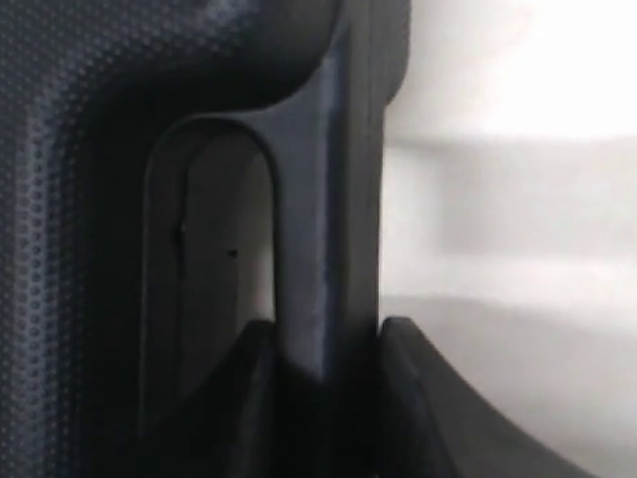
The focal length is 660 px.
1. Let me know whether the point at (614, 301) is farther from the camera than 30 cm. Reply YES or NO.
NO
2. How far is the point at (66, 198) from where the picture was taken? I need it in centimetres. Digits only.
9.7
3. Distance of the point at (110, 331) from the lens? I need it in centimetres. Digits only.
10.4
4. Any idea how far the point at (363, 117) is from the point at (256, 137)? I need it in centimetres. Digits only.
1.7
